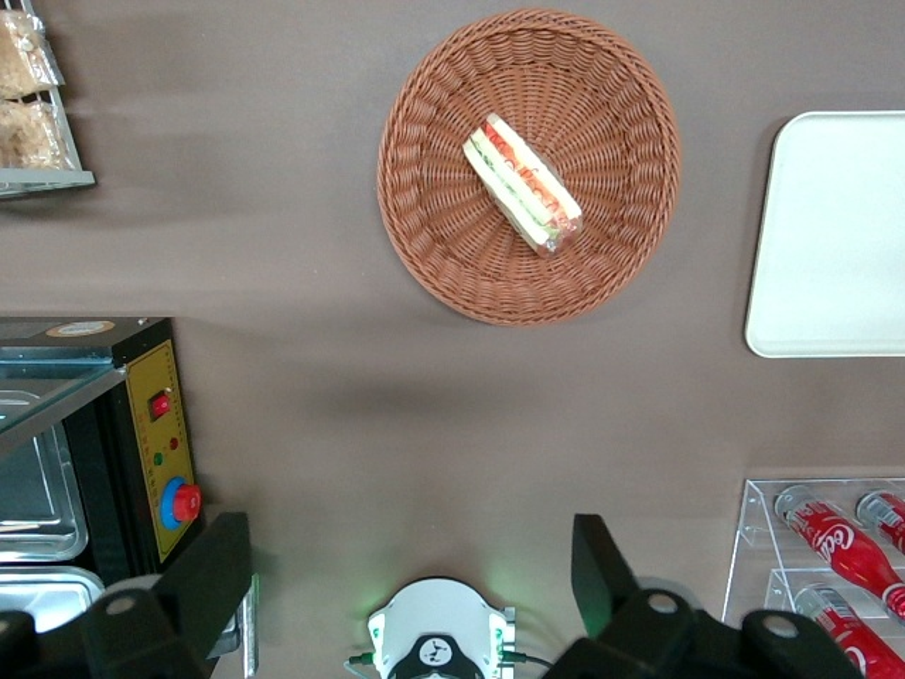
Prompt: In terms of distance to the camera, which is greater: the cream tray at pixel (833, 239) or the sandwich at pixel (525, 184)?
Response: The cream tray is farther.

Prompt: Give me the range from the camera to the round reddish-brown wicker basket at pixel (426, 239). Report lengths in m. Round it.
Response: Roughly 0.58 metres from the viewpoint.

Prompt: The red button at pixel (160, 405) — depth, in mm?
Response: It's roughly 598 millimetres from the lens.

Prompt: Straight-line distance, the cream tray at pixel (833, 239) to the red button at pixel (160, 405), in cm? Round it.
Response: Roughly 76 centimetres.

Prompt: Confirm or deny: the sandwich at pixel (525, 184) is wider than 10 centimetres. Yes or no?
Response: no

